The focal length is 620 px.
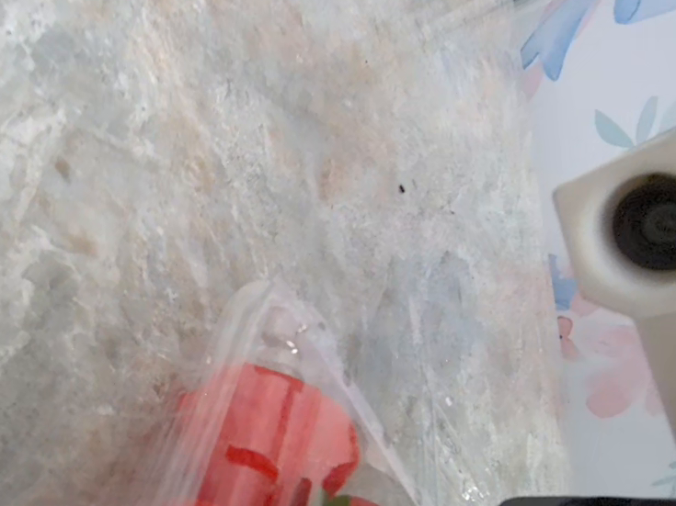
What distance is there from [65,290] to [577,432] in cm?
55.2

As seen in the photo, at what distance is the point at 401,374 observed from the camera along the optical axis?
287 millimetres

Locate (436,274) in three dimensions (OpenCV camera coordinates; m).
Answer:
(0.045, 0.013, 0.356)

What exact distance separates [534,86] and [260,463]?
23.94 inches

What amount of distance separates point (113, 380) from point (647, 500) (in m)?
0.124

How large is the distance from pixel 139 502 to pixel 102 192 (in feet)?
0.236

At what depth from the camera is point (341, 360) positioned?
9.51 inches

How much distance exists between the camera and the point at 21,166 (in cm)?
12.7

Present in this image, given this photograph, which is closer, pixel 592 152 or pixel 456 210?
pixel 456 210

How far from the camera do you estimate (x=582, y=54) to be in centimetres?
68.7

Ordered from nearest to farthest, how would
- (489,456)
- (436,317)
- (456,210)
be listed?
(436,317) < (489,456) < (456,210)

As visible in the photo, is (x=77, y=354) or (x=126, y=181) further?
(x=126, y=181)

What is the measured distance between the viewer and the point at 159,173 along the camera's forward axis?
17.0 centimetres

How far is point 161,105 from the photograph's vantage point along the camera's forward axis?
0.586ft

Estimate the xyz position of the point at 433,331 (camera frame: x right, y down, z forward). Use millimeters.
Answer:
(43, 38, 336)

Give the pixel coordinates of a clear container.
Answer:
[260, 406]

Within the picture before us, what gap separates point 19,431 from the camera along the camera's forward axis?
0.109m

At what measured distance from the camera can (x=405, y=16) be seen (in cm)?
39.7
